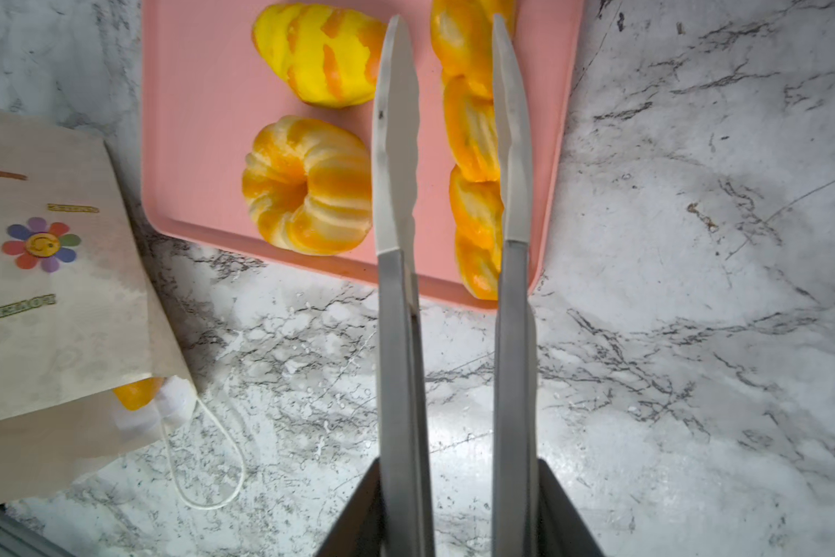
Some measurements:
Operator: In the picture, is moving to the pink tray seen at (x=195, y=95) from the centre a move towards or away from the left edge?
(A) away from (B) towards
Robot: (B) towards
Operator: Right or left: which direction should I push the white paper bag seen at (x=35, y=296) to close its gap with the photo's centre line?
(A) left (B) right
Robot: (B) right
Operator: After a pan to centre the white paper bag seen at (x=35, y=296) that stops halfway, on which side of centre does the white paper bag seen at (x=35, y=296) remain, right or left?
(A) left (B) right
Robot: (A) left
